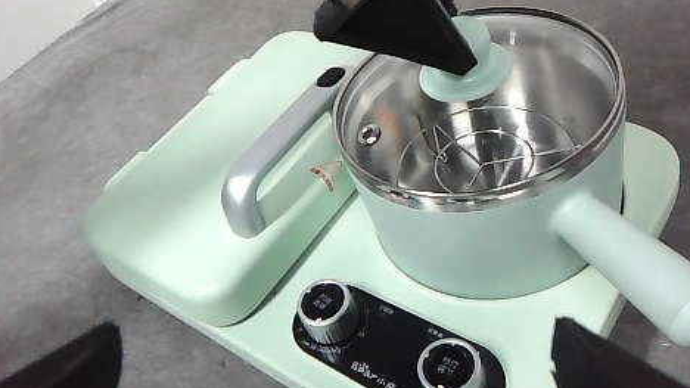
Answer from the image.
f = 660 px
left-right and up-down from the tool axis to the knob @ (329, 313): Left: 0.4 centimetres, then down: 13.5 centimetres
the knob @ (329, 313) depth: 38.0 centimetres
